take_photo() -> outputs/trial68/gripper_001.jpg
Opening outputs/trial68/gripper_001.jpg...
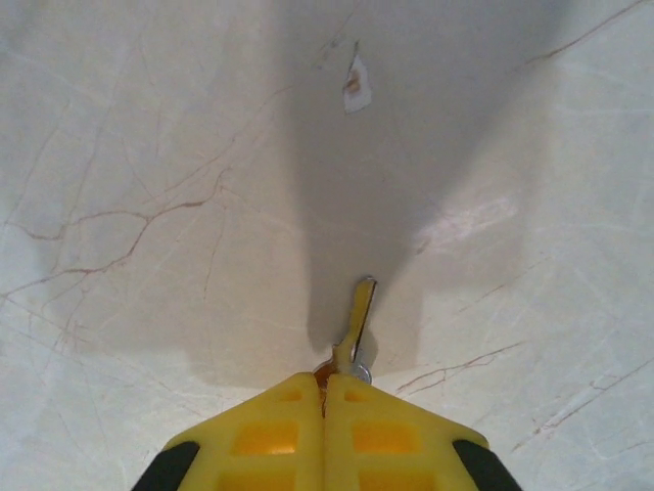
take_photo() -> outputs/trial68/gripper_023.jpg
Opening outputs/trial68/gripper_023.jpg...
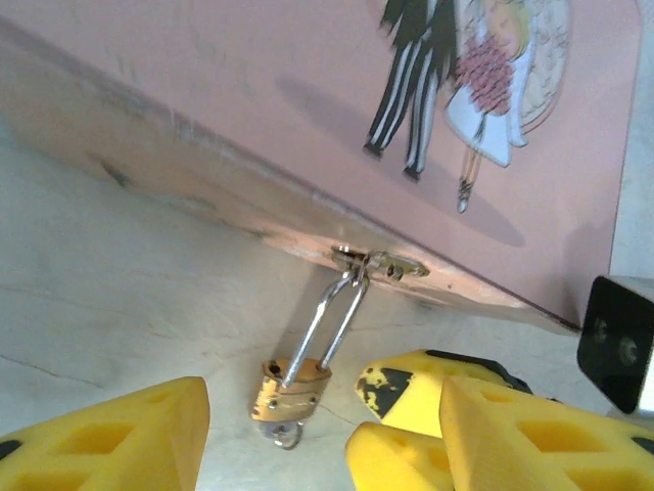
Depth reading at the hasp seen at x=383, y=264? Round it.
0.13 meters

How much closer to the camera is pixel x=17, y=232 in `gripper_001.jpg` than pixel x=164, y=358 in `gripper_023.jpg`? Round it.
0.07 meters

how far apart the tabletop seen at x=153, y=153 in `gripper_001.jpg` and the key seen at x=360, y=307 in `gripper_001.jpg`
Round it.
0.05 meters

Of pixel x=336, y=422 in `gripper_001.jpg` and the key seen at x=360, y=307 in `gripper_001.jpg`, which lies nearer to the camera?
pixel x=336, y=422 in `gripper_001.jpg`

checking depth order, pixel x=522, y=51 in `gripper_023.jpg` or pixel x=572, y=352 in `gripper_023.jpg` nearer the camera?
pixel x=522, y=51 in `gripper_023.jpg`

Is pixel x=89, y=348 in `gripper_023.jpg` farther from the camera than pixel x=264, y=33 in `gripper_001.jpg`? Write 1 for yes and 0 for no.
1

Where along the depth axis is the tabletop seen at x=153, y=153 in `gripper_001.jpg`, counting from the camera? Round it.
0.08 meters

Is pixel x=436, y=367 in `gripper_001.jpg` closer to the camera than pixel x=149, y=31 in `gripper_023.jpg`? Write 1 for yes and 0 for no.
0

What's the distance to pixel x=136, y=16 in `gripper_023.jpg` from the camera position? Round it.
0.07 meters

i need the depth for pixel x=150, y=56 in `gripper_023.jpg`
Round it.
0.07 meters

